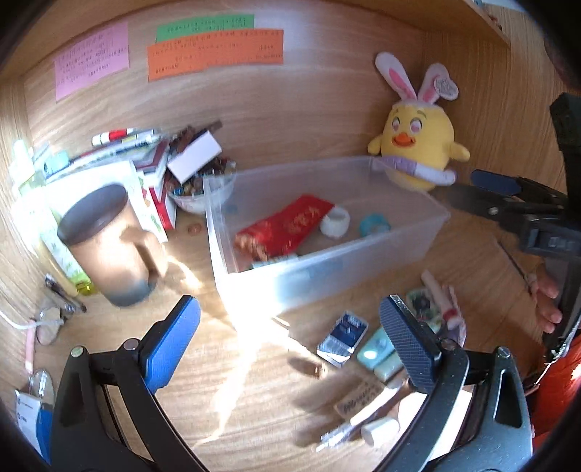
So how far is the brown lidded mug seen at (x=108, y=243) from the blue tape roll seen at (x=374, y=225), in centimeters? around 28.6cm
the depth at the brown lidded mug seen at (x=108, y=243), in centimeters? around 14.8cm
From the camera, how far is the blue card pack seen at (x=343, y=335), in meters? around 0.185m
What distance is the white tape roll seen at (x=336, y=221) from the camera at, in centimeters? around 27.4cm
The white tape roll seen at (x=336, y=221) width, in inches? around 1.4in
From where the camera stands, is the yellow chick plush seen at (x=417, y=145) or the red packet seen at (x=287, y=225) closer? the red packet
